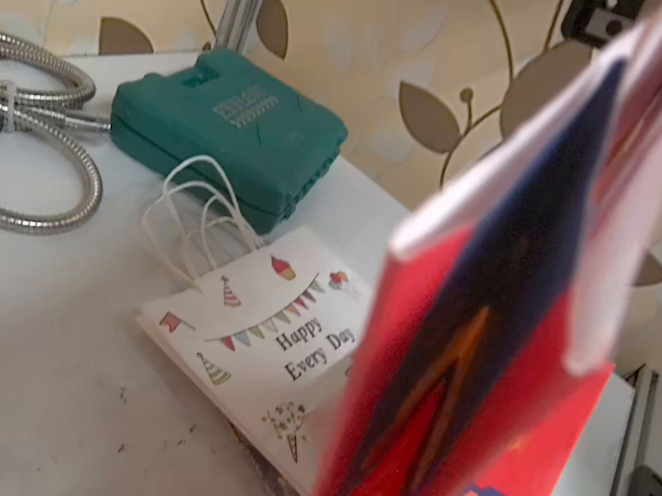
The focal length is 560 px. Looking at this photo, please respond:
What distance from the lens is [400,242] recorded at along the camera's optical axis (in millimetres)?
67

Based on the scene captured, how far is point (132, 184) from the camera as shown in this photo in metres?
0.519

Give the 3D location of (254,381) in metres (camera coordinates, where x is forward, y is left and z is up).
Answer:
(0.377, 0.054, -0.087)

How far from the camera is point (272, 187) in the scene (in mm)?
531

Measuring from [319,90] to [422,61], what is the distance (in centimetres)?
15.8

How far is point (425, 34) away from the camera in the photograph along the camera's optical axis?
795mm

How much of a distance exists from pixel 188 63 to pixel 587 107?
2.537 feet

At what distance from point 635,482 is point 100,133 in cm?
57.4

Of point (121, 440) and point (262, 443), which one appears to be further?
point (262, 443)

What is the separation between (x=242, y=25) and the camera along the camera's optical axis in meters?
0.896

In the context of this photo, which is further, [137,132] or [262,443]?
[137,132]

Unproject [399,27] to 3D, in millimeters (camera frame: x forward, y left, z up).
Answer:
(810, -82, 264)

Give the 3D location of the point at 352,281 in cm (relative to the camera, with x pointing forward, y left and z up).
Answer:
(52.0, -1.7, -3.1)

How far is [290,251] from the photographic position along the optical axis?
51.1 cm

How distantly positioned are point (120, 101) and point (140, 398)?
29.5cm

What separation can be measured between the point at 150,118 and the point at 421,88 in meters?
0.409

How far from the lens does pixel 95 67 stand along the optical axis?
65.7 centimetres

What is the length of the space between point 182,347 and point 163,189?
0.202 meters

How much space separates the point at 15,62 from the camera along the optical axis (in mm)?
581

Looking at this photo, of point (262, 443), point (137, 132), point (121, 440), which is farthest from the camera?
point (137, 132)

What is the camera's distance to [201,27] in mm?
860

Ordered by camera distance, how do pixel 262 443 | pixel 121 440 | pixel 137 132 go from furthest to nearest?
pixel 137 132 → pixel 262 443 → pixel 121 440
